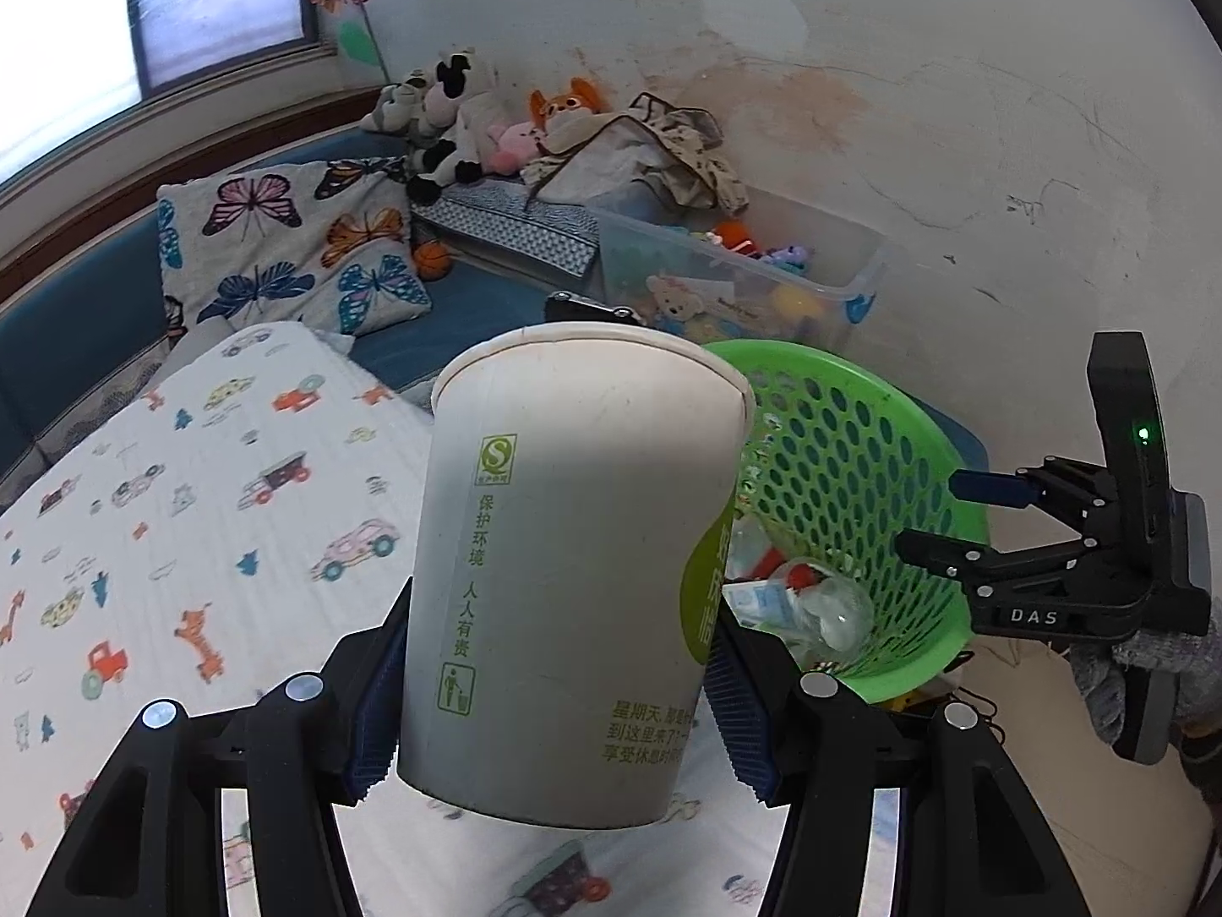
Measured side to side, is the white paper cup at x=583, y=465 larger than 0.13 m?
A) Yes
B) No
B
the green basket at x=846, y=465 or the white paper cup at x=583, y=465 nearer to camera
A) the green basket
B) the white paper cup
B
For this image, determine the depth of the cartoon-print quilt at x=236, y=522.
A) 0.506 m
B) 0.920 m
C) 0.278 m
C
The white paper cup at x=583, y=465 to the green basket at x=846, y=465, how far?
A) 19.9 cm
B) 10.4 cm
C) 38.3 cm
C
